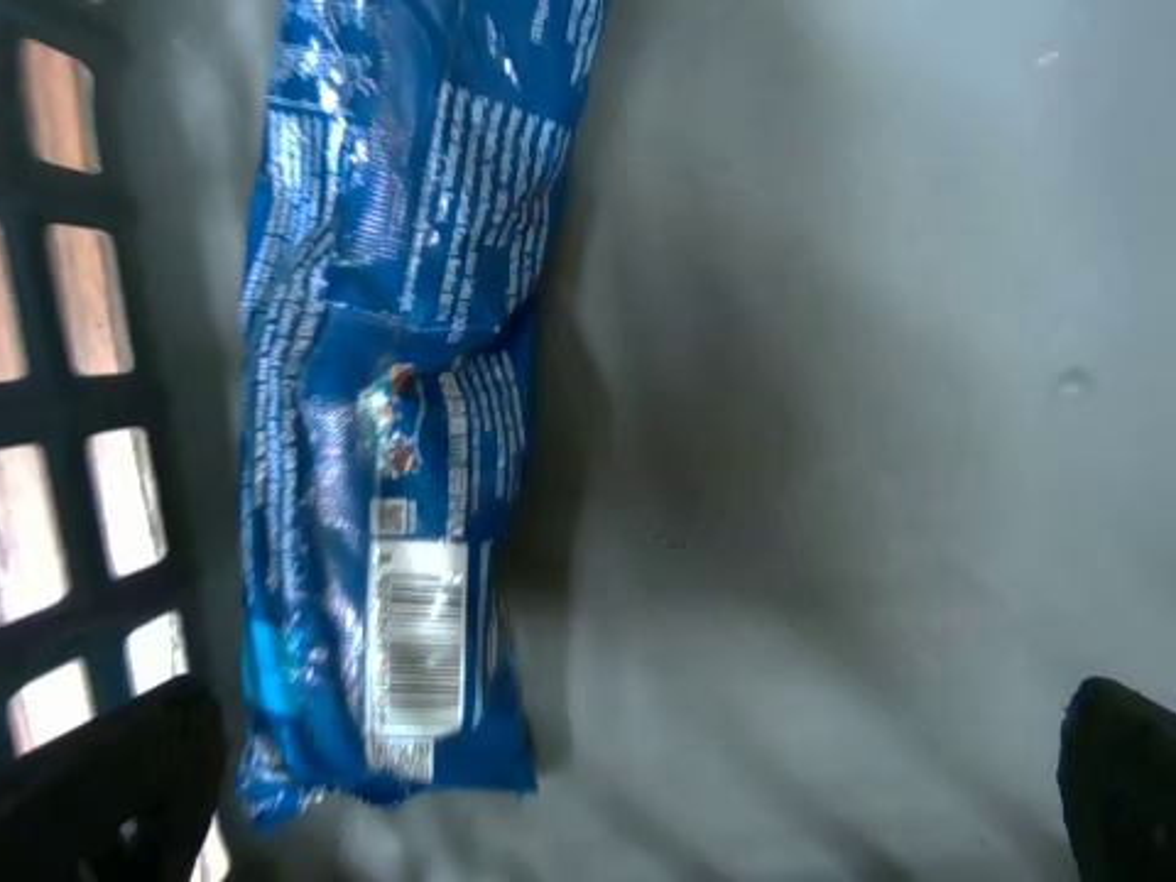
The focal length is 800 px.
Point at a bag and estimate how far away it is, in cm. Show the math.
Location: (427, 86)
Edges: (243, 398), (529, 423)
Apparent size = sqrt((529 - 243)^2 + (423 - 398)^2) = 287 px
True size: about 4.9 cm
Distance = focal length * true size / apparent size = 800 * 4.9 / 287 = 13.7 cm
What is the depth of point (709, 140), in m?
0.158
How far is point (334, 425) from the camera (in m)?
0.132
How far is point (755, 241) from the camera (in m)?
0.159
